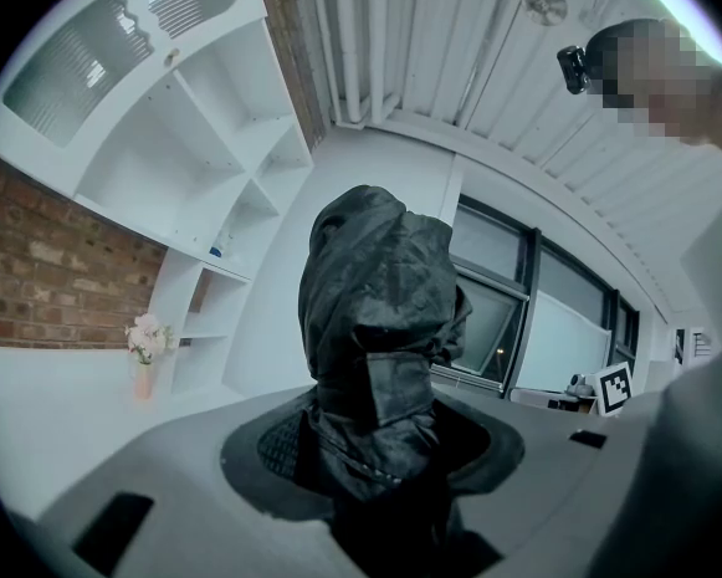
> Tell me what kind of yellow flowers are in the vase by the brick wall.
The flowers are pale pink, not yellow.
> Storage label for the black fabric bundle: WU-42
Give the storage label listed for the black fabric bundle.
The black fabric bundle's storage label is WU-42.
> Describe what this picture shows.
A fisheye view of a room shows a bundle of black fabric in the middle, with white shelves and a brick wall on the left, dark-framed windows on the right, and a person with a blurred face at the upper right.
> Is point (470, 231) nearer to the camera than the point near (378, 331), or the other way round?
point near (378, 331)
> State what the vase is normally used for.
Holding flowers.
